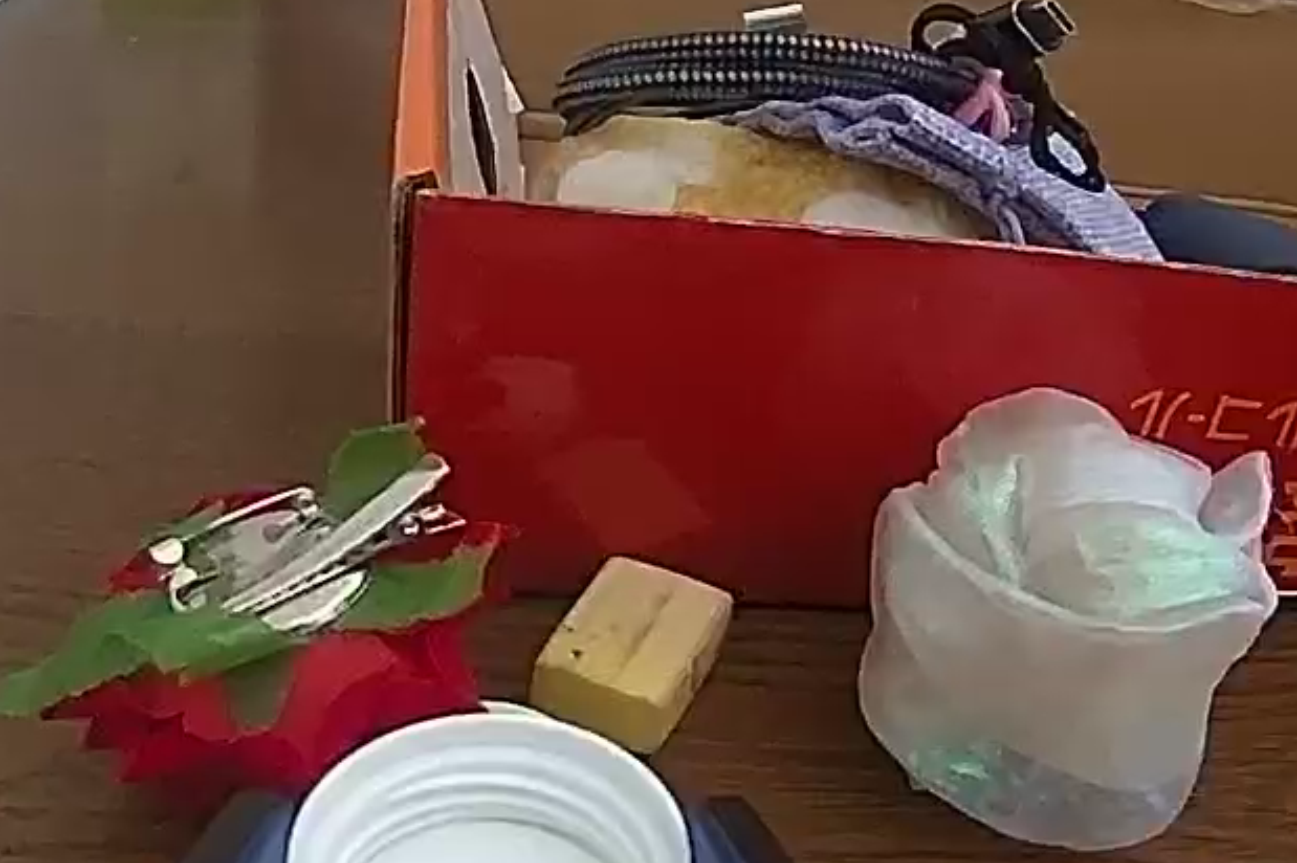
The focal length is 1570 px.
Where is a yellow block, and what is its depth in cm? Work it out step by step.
Location: (629, 658)
Endpoints: (563, 621), (701, 681)
Apparent size = sqrt((701 - 563)^2 + (681 - 621)^2) = 150 px
True size ≈ 2.3 cm
Depth = focal length * true size / apparent size = 1570 * 2.3 / 150 = 24.1 cm
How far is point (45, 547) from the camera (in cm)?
26.7
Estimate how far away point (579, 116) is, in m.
0.31
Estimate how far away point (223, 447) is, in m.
0.30
